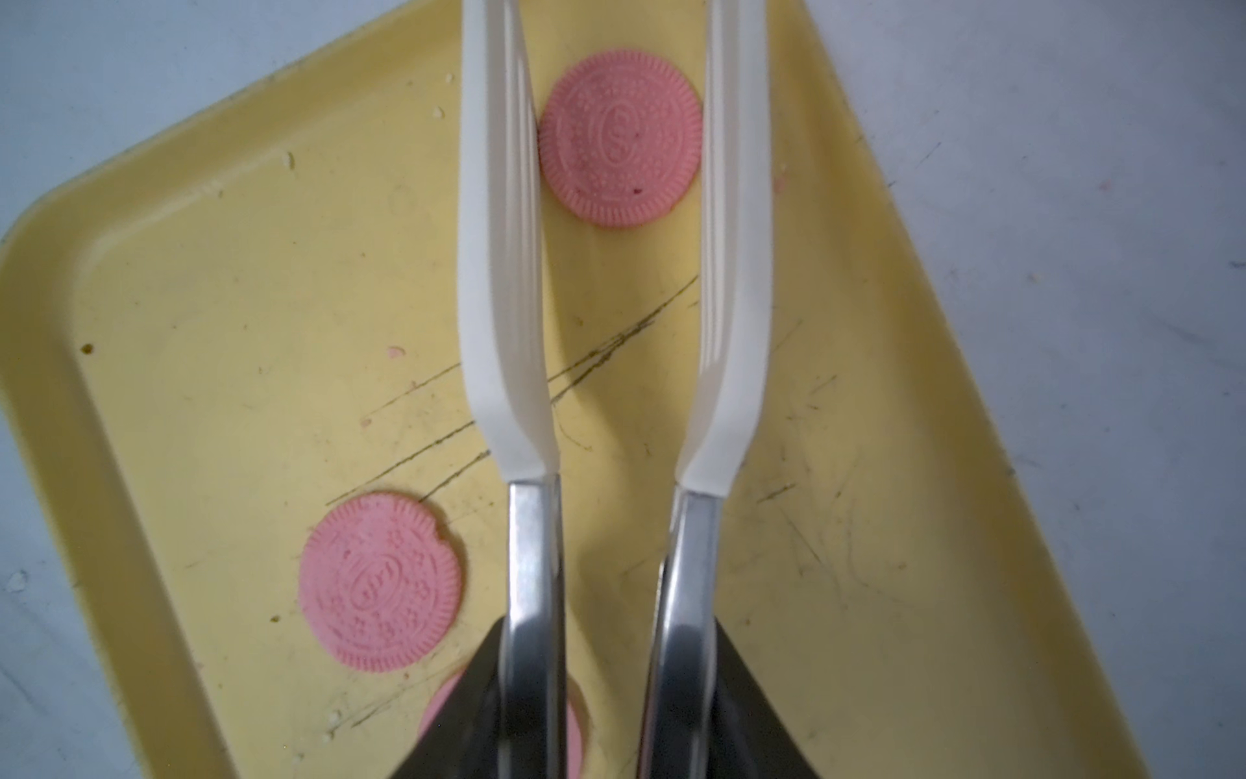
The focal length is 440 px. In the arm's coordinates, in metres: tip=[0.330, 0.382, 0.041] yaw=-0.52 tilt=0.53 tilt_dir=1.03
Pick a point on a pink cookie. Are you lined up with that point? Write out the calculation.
Pink cookie: at (378, 569)
Where the gripper would land: (607, 600)
Error right in the image ≈ -0.060 m
Error up in the image ≈ 0.007 m
Image right, in the arm's axes = (cos(yaw), sin(yaw)) = (cos(-0.52), sin(-0.52)) = (0.868, -0.497)
Image up, in the arm's axes = (-sin(yaw), cos(yaw)) = (0.497, 0.868)
Move = error right × image right + error up × image up = -0.060 × (0.868, -0.497) + 0.007 × (0.497, 0.868) = (-0.049, 0.036) m
Target = tip + move = (0.330, 0.382) + (-0.049, 0.036) = (0.281, 0.418) m
Distance to move = √((-0.049)² + 0.036²) = 0.061 m
Lined up (within 0.02 m)? 0.061 ≥ 0.02, so no
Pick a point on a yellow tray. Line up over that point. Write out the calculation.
Yellow tray: at (235, 274)
Where the gripper would land: (607, 600)
Error right in the image ≈ -0.103 m
Error up in the image ≈ 0.081 m
Image right, in the arm's axes = (cos(yaw), sin(yaw)) = (cos(-0.52), sin(-0.52)) = (0.868, -0.497)
Image up, in the arm's axes = (-sin(yaw), cos(yaw)) = (0.497, 0.868)
Move = error right × image right + error up × image up = -0.103 × (0.868, -0.497) + 0.081 × (0.497, 0.868) = (-0.049, 0.121) m
Target = tip + move = (0.330, 0.382) + (-0.049, 0.121) = (0.281, 0.503) m
Distance to move = √((-0.049)² + 0.121²) = 0.131 m
Lined up before moving (within 0.02 m)? 0.131 ≥ 0.02, so no
